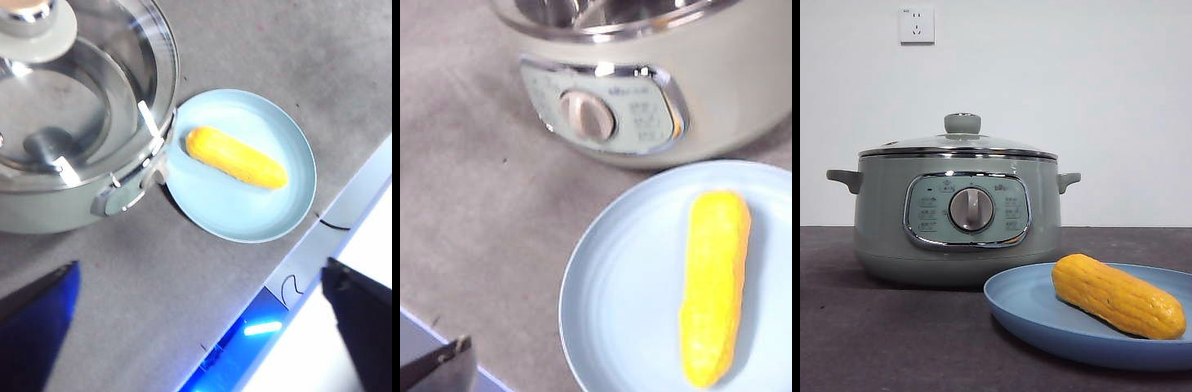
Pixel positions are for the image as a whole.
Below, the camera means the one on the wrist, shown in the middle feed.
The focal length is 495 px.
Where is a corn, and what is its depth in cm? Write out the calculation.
Position in the image: (718, 282)
Edge pixels: (701, 389), (723, 190)
Apparent size = √((723 - 701)² + (389 - 190)²) = 200 px
Real size ≈ 13.0 cm
Distance = focal length × real size / apparent size = 495 × 13.0 / 200 = 32.2 cm
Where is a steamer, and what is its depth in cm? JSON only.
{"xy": [752, 68], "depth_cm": 31.4}
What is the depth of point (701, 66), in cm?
29.9
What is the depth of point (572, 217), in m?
0.399
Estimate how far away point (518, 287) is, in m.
0.377
